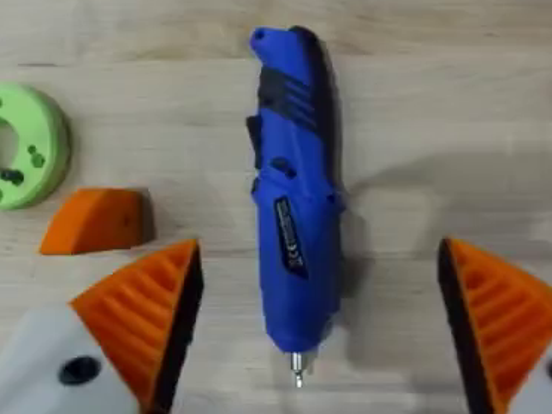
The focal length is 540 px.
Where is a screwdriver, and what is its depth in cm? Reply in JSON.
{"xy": [291, 187], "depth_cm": 32.7}
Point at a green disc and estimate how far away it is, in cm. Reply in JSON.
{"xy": [3, 146], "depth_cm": 39.0}
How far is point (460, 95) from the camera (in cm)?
35.6
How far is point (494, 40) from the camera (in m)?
0.35
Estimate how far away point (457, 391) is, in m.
0.36
